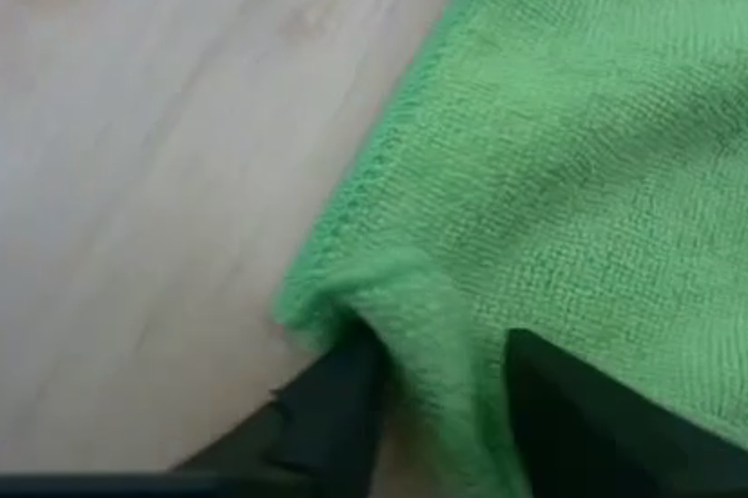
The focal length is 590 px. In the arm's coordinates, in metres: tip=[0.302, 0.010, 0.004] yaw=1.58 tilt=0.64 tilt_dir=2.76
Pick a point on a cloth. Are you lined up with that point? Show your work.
Cloth: pixel (428, 344)
Going straight down, the gripper lands at: (443, 352)
Offset right in the picture ~ -0.007 m
Offset up in the picture ~ 0.000 m
Picture right, in the arm's axes = (cos(yaw), sin(yaw)) = (cos(1.58), sin(1.58)) = (-0.009, 1.000)
Picture up, in the arm's axes = (-sin(yaw), cos(yaw)) = (-1.000, -0.009)
Move = offset right * picture right + offset up * picture up = -0.007 * (-0.009, 1.000) + 0.000 * (-1.000, -0.009) = (0.000, -0.007) m
New position = tip + move = (0.302, 0.010) + (0.000, -0.007) = (0.302, 0.003) m
Length of the move = sqrt(0.000**2 + (-0.007)**2) = 0.007 m
Lined up (within 0.02 m)? 0.007 < 0.02, so yes
